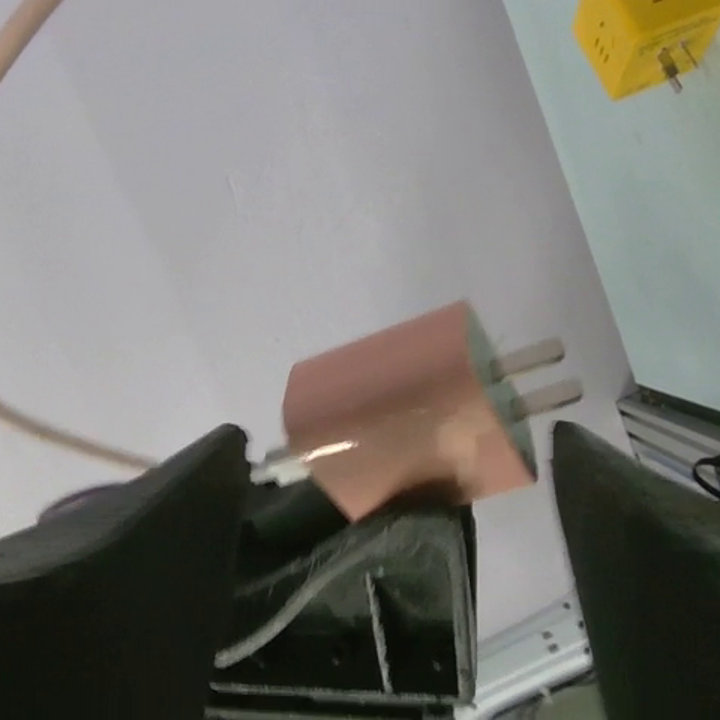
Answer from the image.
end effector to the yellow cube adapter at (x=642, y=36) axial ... 0.275 metres
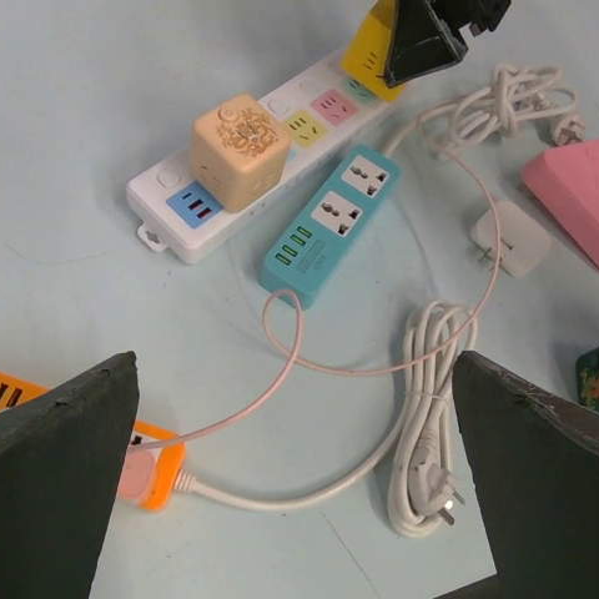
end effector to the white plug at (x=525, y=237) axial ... 0.276 metres
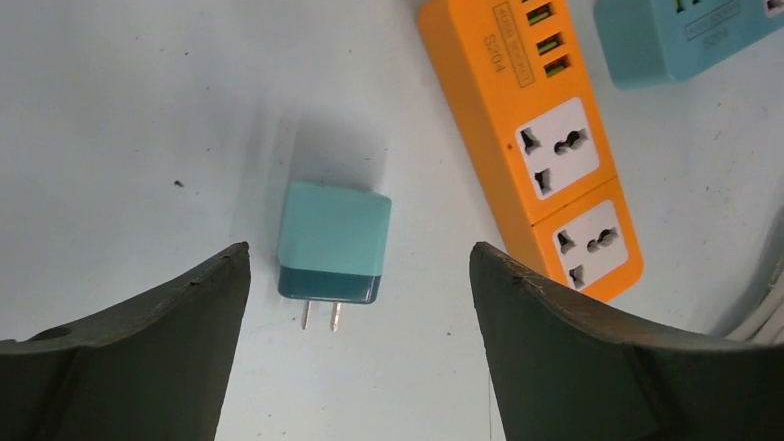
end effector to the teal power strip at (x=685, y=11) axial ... 0.103 metres
